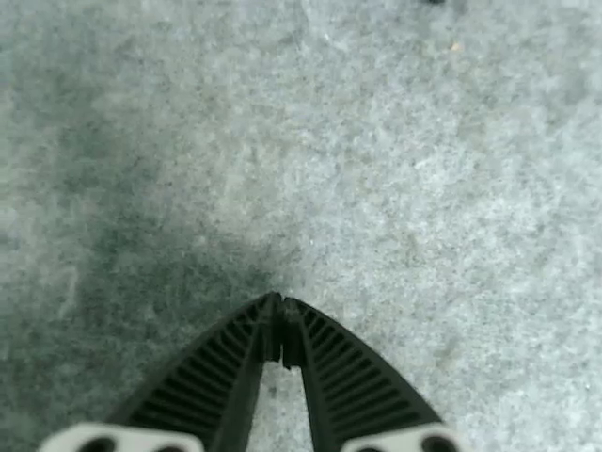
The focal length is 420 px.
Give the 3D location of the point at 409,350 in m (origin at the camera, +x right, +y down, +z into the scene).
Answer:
(0.030, 0.038, 0.131)

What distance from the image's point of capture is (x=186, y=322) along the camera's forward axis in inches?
5.09

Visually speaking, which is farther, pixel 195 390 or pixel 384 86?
pixel 384 86

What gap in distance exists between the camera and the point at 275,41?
14.4 centimetres

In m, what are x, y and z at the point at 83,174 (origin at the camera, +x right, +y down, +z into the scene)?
(-0.073, -0.016, 0.135)

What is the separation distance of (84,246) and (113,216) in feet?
0.041

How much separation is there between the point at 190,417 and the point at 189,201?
7.1 cm

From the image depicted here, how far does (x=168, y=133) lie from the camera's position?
138 mm

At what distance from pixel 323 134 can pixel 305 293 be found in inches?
2.02

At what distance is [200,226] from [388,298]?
0.063 meters

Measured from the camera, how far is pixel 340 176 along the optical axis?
13.6cm

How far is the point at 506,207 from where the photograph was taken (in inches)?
5.33

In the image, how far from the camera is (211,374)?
3.50 inches

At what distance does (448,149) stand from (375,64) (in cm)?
3.8

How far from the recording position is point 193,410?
8.2cm

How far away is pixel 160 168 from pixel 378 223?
7.2 centimetres

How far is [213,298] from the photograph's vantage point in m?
0.130

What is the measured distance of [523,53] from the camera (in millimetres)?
144

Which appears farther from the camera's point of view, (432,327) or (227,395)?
(432,327)

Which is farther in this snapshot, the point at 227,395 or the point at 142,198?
the point at 142,198

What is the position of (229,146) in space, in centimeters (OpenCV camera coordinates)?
(-2.7, -2.6, 13.7)
